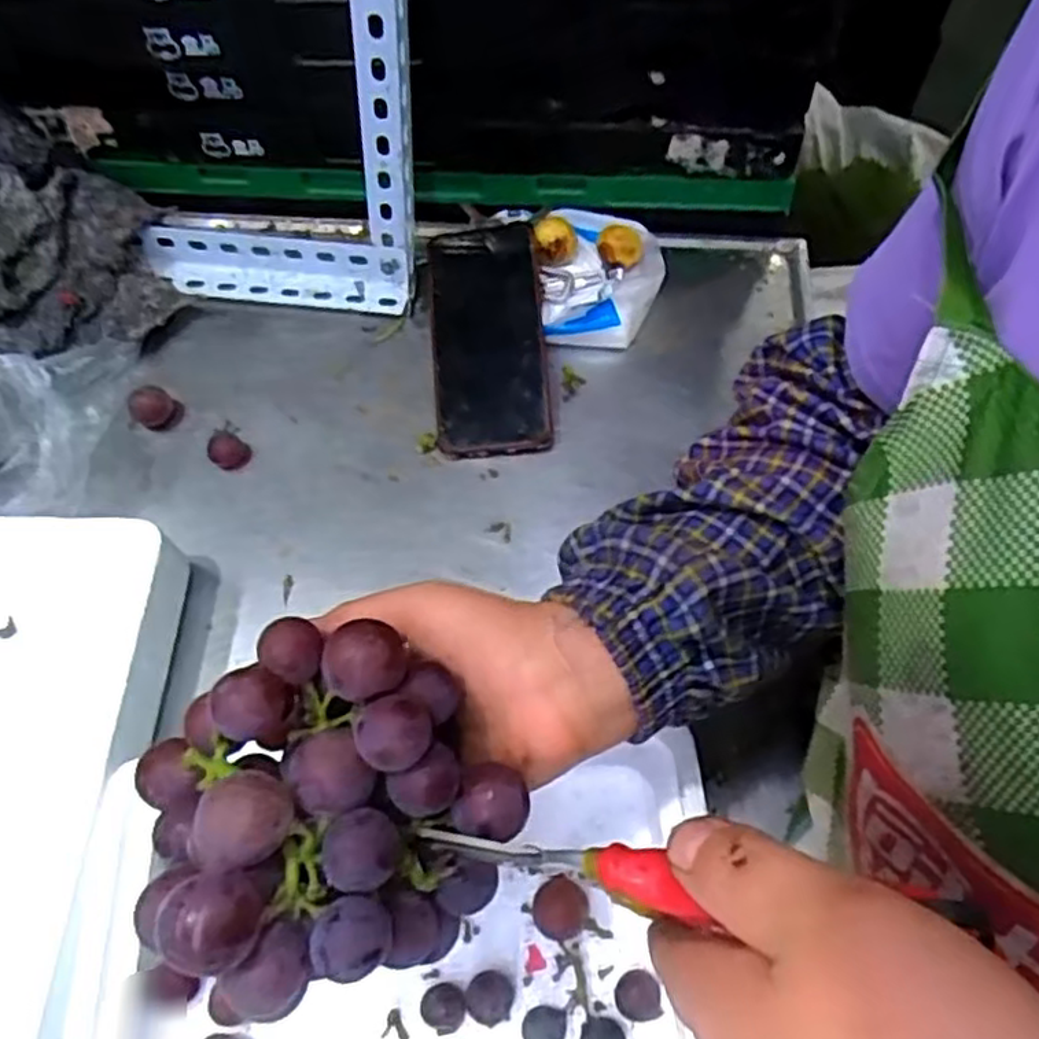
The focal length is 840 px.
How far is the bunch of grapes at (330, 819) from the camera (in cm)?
28.3
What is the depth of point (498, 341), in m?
0.582
